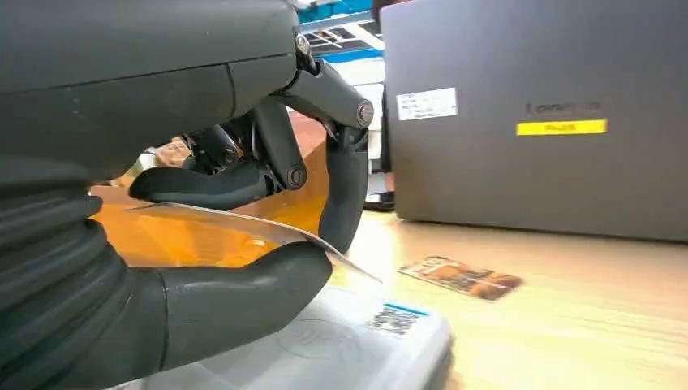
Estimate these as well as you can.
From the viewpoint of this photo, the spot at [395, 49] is 31 cm away.
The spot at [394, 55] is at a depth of 31 cm.
